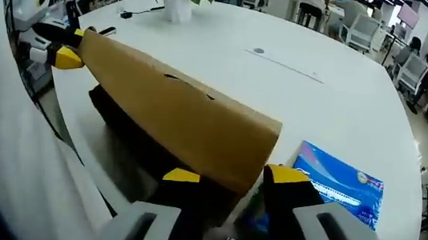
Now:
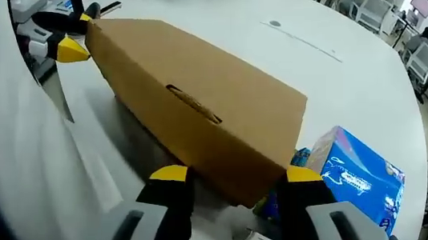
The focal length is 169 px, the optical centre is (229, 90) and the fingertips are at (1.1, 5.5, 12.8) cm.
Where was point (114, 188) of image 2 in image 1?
[104, 209]
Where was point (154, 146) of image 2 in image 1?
[140, 171]
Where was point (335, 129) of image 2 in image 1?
[301, 144]
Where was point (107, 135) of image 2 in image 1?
[98, 162]
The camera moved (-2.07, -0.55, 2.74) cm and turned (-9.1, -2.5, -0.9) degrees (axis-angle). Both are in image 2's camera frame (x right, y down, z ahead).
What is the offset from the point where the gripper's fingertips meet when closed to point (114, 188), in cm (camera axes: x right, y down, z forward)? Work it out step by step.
In image 1: (104, 209)
Lens distortion: too large to triangulate
Estimated depth ≈ 17.6 cm
Right of the camera ≈ -17.2 cm
Down from the camera ≈ 14.7 cm
Offset = (right, down, depth) - fingertips = (-17.2, 14.7, 17.6) - (1.1, 5.5, 12.8) = (-18.3, 9.2, 4.8) cm
Would the fingertips close on that exact spot? no
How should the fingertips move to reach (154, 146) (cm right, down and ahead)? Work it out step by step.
In image 1: (140, 171)
Lens distortion: too large to triangulate
Estimated depth ≈ 23.3 cm
Right of the camera ≈ -11.6 cm
Down from the camera ≈ 8.8 cm
Offset = (right, down, depth) - fingertips = (-11.6, 8.8, 23.3) - (1.1, 5.5, 12.8) = (-12.7, 3.3, 10.5) cm
Would the fingertips close on that exact spot? no
